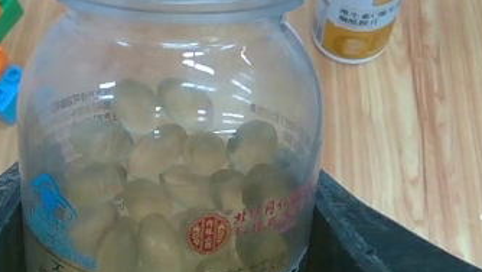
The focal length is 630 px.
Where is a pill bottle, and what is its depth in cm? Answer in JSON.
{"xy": [169, 91], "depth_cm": 8.1}
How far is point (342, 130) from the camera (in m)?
0.381
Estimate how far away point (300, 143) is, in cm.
8.9
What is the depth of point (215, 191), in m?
0.084
